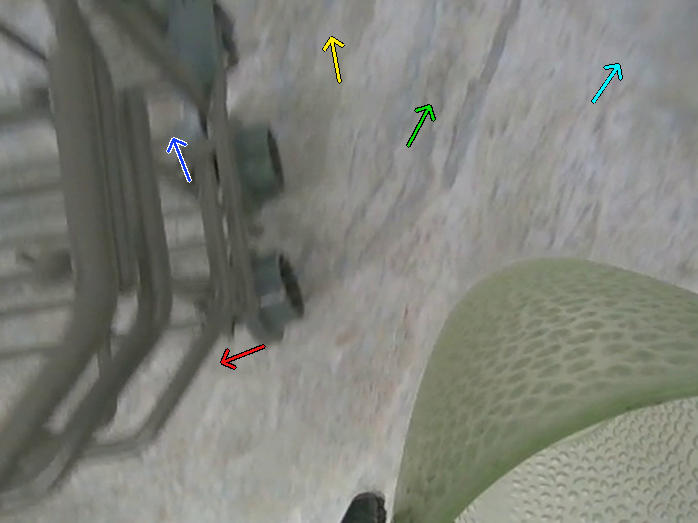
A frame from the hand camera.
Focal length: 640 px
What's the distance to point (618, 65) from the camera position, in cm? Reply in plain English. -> 24.2cm or so.
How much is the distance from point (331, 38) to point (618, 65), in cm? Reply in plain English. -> Straight line: 11.2cm.
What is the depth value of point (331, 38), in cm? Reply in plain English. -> Around 25.6cm.
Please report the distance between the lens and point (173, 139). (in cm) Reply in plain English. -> I'd estimate 25.6cm.
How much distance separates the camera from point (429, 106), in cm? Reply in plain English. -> Looks like 24.8cm.
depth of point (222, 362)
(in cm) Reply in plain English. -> Roughly 24.3cm from the viewpoint.
